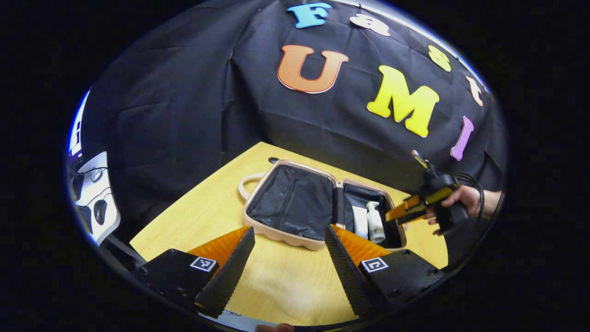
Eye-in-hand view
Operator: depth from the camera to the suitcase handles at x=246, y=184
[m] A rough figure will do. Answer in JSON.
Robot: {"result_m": 0.40}
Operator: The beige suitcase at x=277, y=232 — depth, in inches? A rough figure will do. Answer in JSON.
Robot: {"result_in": 10}
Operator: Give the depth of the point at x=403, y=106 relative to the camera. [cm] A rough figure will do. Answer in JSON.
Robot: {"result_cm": 44}
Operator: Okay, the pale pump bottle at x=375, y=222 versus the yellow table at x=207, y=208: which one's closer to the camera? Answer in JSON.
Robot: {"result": "yellow table"}
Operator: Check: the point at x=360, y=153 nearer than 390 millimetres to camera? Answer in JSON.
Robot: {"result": false}
